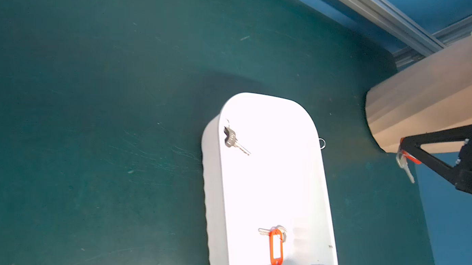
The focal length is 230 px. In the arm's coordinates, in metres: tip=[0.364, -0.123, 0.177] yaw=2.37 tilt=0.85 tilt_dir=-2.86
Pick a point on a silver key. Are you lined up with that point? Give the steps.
Silver key: at (231, 138)
Going straight down, the gripper lands at: (129, 223)
Error right in the image ≈ 0.124 m
Error up in the image ≈ 0.094 m
Image right, in the arm's axes = (cos(yaw), sin(yaw)) = (cos(2.37), sin(2.37)) = (-0.717, 0.697)
Image up, in the arm's axes = (-sin(yaw), cos(yaw)) = (-0.697, -0.717)
Move = error right * image right + error up * image up = 0.124 * (-0.717, 0.697) + 0.094 * (-0.697, -0.717) = (-0.154, 0.019) m
Target = tip + move = (0.364, -0.123) + (-0.154, 0.019) = (0.210, -0.104) m
Length of the move = sqrt((-0.154)^2 + 0.019^2) = 0.155 m
Lined up (within 0.02 m)? 0.155 >= 0.02, so no
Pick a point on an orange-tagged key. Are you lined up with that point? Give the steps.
Orange-tagged key: at (274, 248)
Going straight down, the gripper lands at: (129, 223)
Error right in the image ≈ 0.195 m
Error up in the image ≈ -0.042 m
Image right, in the arm's axes = (cos(yaw), sin(yaw)) = (cos(2.37), sin(2.37)) = (-0.717, 0.697)
Image up, in the arm's axes = (-sin(yaw), cos(yaw)) = (-0.697, -0.717)
Move = error right * image right + error up * image up = 0.195 * (-0.717, 0.697) + (-0.042) * (-0.697, -0.717) = (-0.111, 0.166) m
Target = tip + move = (0.364, -0.123) + (-0.111, 0.166) = (0.253, 0.043) m
Length of the move = sqrt((-0.111)^2 + 0.166^2) = 0.200 m
Lined up (within 0.02 m)? 0.200 >= 0.02, so no
